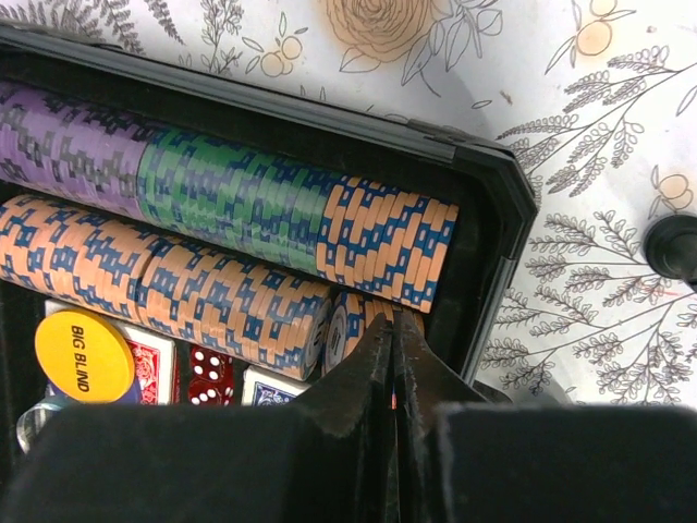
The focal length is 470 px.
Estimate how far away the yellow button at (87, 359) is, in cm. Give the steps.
Actual span ≈ 4.8 cm
Edge pixels: (45, 317), (124, 395)
Span in the image = sqrt((124 - 45)^2 + (395 - 317)^2) = 111 px
Distance = focal length * actual span / span in the image = 470 * 4.8 / 111 = 20.3 cm
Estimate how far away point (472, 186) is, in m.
0.148
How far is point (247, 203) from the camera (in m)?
0.155
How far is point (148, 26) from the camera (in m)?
0.190
